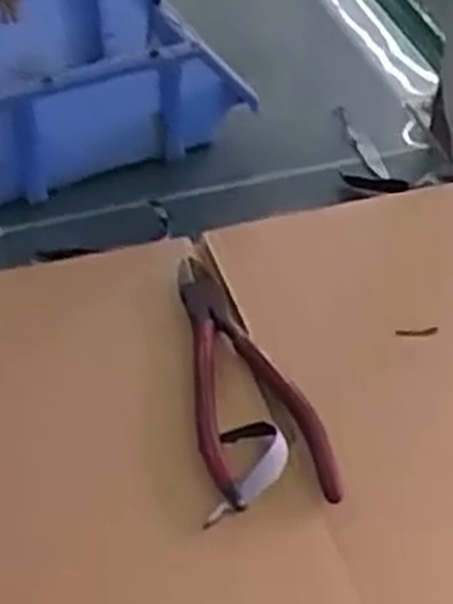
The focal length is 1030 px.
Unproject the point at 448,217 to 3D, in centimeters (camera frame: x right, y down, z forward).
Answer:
(12.8, -4.9, 59.1)

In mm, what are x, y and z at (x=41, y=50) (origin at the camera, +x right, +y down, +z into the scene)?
(-117, -160, 684)

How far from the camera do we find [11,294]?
1.790 feet

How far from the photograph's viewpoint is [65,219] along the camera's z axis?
60.1 cm

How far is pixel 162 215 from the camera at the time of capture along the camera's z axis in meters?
0.602

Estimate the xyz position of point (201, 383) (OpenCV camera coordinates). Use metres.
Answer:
(-0.012, 0.040, 0.505)

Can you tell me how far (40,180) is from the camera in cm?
61.0

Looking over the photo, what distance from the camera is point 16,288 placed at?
547 mm

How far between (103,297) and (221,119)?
0.165 m

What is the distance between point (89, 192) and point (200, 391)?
0.172 m

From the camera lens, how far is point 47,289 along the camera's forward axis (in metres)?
0.547

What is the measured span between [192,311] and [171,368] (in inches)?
1.26

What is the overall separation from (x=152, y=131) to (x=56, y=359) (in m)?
0.176

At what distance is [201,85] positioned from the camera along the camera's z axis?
0.619m

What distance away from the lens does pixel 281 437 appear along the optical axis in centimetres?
46.6

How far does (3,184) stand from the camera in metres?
0.599
